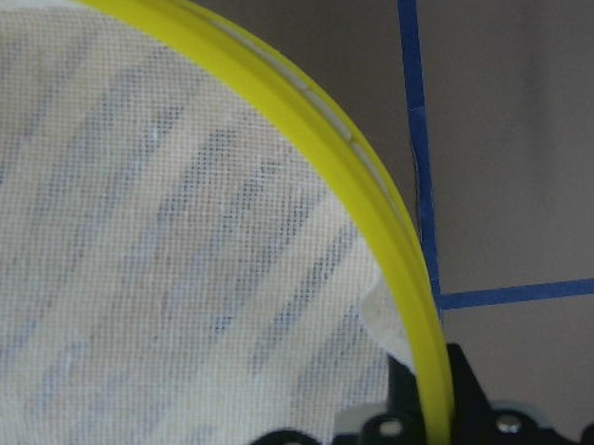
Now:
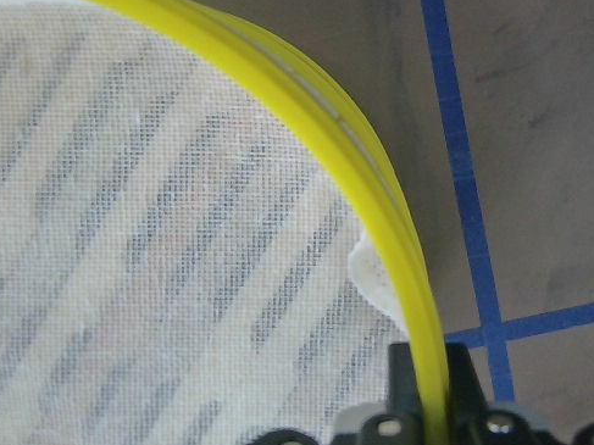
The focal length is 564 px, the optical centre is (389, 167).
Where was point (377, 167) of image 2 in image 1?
moved
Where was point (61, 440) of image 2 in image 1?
out of view
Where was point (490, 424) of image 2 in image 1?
on the gripper
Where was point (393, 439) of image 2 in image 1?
on the gripper
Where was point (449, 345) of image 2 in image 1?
on the gripper
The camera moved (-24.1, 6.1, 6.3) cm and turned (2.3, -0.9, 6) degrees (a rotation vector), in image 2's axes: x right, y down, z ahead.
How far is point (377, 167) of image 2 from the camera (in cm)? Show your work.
Match in image 1: it moved, so can't triangulate
Depth by eye ≈ 13.2 cm
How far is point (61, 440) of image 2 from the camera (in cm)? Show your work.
Match in image 1: out of view, so can't triangulate
Depth by eye ≈ 20.3 cm
